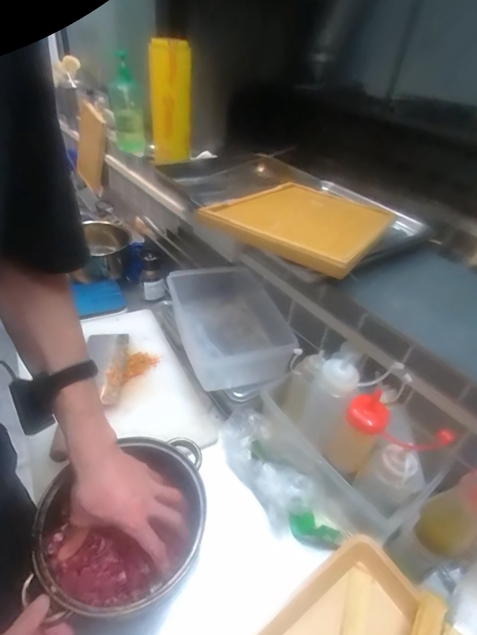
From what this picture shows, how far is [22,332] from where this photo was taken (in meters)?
0.420

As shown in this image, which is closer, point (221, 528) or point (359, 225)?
point (221, 528)

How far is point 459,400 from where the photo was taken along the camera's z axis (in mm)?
583

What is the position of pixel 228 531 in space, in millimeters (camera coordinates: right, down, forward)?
(-16, 363, 628)

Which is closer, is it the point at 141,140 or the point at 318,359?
the point at 318,359

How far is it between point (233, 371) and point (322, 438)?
0.657 feet

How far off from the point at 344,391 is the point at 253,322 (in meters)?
0.342

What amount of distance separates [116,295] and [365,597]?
2.504 feet

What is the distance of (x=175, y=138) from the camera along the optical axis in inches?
38.43

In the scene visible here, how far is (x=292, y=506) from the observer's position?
0.546m

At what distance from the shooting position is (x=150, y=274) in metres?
0.921

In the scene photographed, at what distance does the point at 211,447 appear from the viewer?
2.257 feet

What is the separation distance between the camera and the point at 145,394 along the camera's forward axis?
728 mm

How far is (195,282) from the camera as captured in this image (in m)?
0.841

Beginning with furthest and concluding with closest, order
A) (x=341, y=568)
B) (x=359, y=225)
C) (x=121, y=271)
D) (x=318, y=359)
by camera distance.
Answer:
(x=121, y=271)
(x=359, y=225)
(x=318, y=359)
(x=341, y=568)

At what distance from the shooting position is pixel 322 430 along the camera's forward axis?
2.086 feet

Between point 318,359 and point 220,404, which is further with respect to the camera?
point 220,404

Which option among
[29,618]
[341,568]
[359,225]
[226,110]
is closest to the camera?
[29,618]

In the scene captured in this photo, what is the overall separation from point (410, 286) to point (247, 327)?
1.135 ft

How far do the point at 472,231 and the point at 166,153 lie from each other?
1542mm

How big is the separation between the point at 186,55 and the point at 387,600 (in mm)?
1125

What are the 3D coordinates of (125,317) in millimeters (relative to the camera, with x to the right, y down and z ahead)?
(-270, 1, 888)

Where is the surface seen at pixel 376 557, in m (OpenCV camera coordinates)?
(0.188, 0.327, 0.505)
